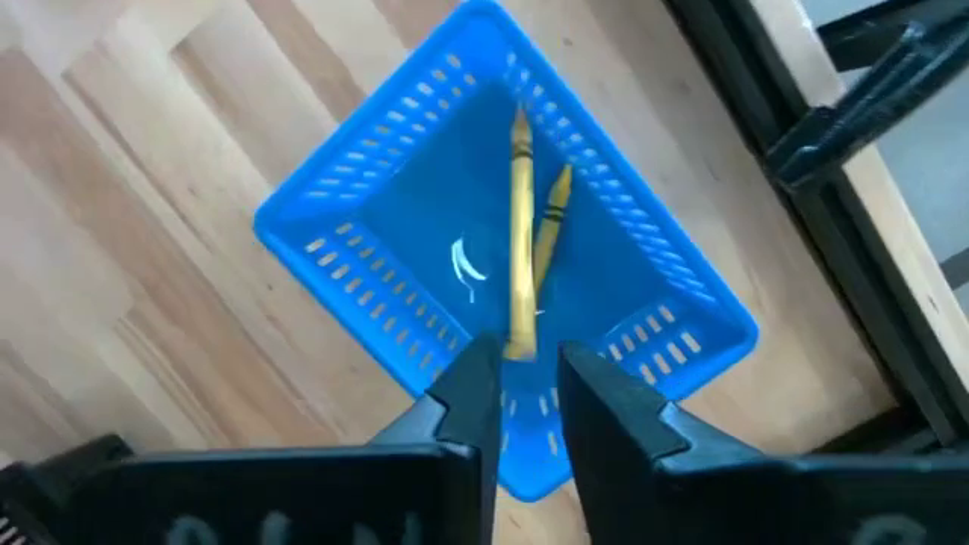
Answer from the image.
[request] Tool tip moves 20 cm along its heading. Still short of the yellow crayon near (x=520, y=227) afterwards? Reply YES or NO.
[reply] NO
